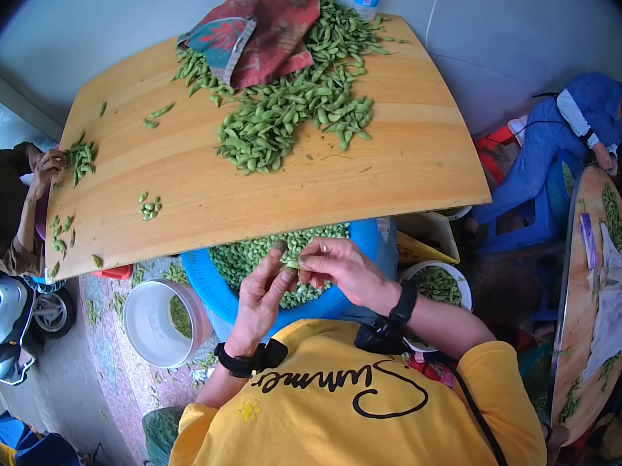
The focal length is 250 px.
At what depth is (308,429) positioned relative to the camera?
0.155 metres

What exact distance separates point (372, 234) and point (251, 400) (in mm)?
408

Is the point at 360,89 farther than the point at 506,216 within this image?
No

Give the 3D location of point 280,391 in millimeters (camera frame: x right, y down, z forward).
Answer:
(-28, 139, 191)

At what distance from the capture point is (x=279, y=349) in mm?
348

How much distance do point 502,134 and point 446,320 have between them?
1257mm

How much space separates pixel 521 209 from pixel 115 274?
2.327 m

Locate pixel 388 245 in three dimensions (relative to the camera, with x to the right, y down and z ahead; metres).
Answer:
(0.181, 0.027, 0.575)

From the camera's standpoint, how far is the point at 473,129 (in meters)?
1.081

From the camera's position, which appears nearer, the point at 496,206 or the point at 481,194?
the point at 481,194

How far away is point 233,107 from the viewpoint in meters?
0.399

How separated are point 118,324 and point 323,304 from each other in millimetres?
1143

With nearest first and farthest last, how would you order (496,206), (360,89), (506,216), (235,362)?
(235,362), (360,89), (496,206), (506,216)

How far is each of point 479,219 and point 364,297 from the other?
1.110 m

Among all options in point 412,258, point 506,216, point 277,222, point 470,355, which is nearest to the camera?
point 470,355

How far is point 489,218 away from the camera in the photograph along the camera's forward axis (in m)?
1.052

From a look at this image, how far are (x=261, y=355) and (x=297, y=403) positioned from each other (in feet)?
0.556

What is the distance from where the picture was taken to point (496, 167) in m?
1.115

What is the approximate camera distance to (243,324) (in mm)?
294

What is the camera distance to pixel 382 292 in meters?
0.296

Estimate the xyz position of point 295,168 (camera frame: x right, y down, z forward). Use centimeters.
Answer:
(-2.4, -10.2, 39.1)

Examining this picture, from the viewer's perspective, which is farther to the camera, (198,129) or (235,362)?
(198,129)

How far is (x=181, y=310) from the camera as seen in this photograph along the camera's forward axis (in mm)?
1009
